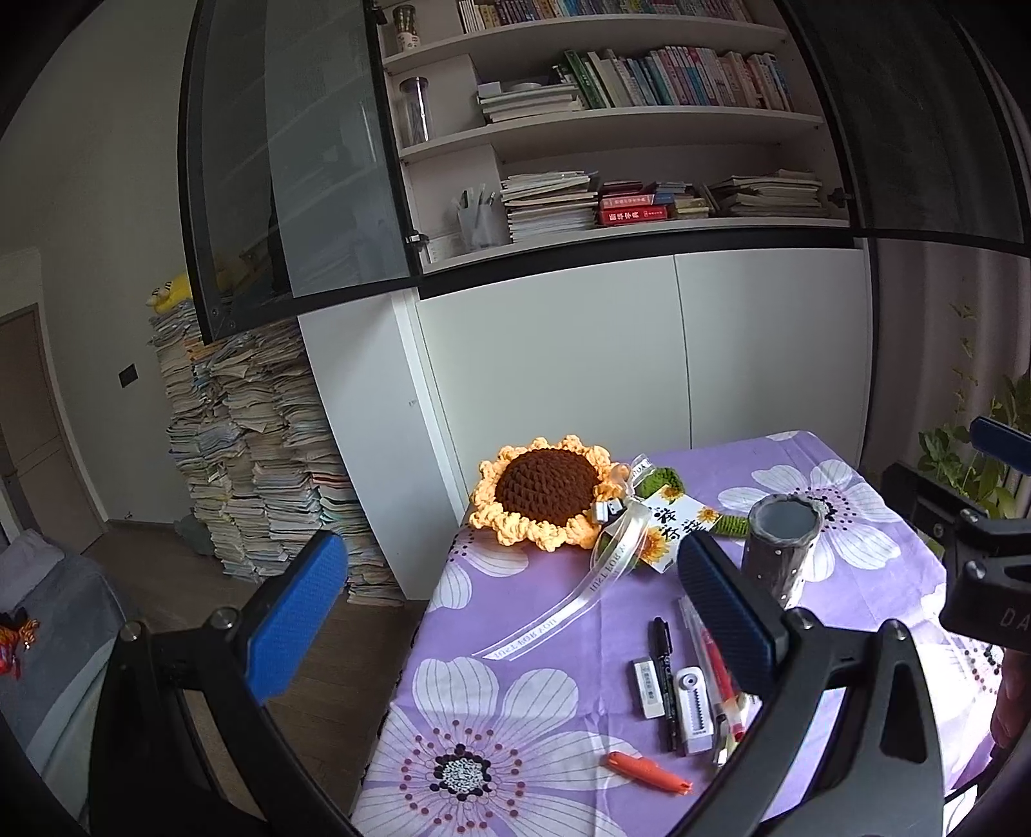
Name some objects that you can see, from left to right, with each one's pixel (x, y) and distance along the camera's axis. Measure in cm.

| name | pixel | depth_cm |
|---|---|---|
| newspaper stack | [252, 443] | 98.6 |
| crocheted sunflower | [541, 493] | 46.1 |
| white ribbon | [609, 563] | 37.2 |
| book | [616, 216] | 67.5 |
| book | [623, 201] | 66.0 |
| white eraser | [646, 677] | 25.9 |
| white greeting card | [675, 515] | 41.8 |
| red pen | [728, 698] | 20.9 |
| gray cylindrical pen holder | [784, 530] | 26.4 |

